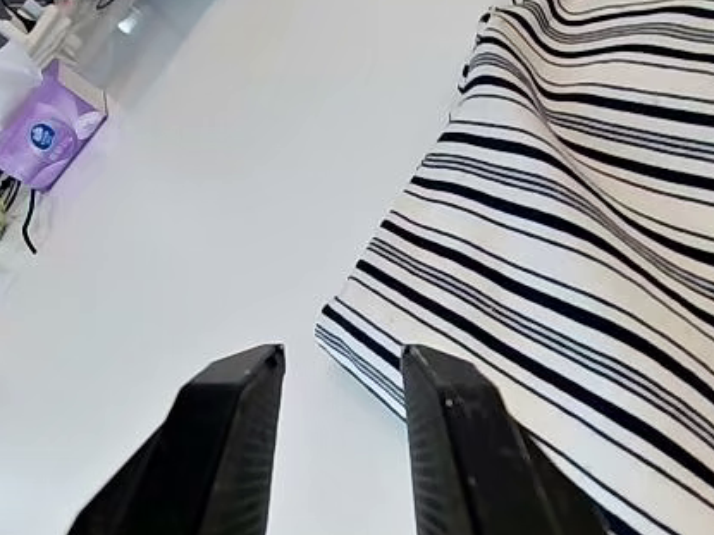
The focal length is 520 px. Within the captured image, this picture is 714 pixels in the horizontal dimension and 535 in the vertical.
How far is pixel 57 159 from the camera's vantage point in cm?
59.0

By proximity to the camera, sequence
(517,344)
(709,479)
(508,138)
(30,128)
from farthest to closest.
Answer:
(30,128)
(508,138)
(517,344)
(709,479)

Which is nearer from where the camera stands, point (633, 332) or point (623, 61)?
point (633, 332)

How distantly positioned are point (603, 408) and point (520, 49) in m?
0.161

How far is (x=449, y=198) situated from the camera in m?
0.194

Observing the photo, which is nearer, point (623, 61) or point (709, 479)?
point (709, 479)

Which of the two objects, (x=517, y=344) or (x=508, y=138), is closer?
(x=517, y=344)

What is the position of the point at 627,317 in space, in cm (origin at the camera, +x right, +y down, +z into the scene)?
(7.2, 1.4, 13.9)

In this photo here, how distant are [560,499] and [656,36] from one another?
197 mm

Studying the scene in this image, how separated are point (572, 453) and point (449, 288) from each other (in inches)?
2.59

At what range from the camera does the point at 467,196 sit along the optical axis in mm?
189

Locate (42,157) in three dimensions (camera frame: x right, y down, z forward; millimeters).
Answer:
(-338, -116, 582)

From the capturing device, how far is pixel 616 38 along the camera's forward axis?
21.0cm

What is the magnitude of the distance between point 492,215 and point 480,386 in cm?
11.4

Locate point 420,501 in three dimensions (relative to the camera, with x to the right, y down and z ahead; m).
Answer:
(0.010, 0.036, 0.076)

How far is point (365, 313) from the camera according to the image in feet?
0.622

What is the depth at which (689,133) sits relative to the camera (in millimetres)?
172

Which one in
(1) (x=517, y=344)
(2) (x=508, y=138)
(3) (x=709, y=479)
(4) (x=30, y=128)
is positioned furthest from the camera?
(4) (x=30, y=128)

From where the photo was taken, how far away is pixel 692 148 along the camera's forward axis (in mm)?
169

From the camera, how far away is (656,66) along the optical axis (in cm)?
19.2

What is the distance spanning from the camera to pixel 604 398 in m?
0.130
